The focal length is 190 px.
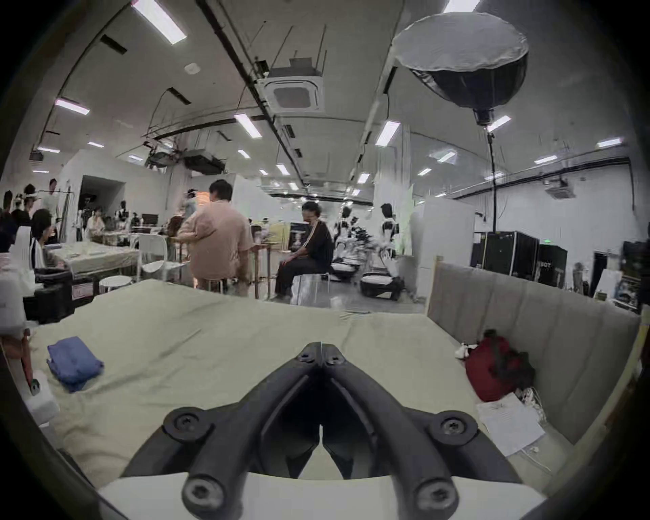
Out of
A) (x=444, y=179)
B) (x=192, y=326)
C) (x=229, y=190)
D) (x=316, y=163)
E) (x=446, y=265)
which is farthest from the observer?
(x=316, y=163)

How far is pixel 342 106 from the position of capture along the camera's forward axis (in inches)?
181.06

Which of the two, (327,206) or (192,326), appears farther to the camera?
(327,206)

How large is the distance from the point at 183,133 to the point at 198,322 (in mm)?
8207

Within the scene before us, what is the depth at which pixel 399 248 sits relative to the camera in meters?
3.408

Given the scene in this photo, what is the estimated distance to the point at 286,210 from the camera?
316.95 inches

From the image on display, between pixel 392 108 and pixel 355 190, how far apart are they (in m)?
3.989

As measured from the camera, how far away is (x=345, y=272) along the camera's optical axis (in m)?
3.855

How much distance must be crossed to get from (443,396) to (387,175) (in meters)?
6.281

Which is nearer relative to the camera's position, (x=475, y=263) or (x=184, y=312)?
(x=184, y=312)

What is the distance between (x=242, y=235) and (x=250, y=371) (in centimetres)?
138.0

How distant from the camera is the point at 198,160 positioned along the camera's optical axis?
5126 millimetres

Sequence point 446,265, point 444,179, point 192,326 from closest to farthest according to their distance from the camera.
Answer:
point 192,326
point 446,265
point 444,179

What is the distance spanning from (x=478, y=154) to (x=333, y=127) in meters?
5.654

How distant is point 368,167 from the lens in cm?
677.6

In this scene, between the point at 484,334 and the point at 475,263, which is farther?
the point at 475,263

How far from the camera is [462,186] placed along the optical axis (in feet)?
20.374

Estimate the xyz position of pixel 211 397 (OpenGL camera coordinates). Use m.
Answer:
(-0.280, -0.340, -0.342)

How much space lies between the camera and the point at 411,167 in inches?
238.01

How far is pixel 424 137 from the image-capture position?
17.686ft

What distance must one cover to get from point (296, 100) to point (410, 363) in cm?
380.0

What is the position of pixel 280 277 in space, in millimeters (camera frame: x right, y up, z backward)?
(-519, -196, -2216)

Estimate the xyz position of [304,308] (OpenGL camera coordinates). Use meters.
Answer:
(-0.115, -0.272, -1.069)
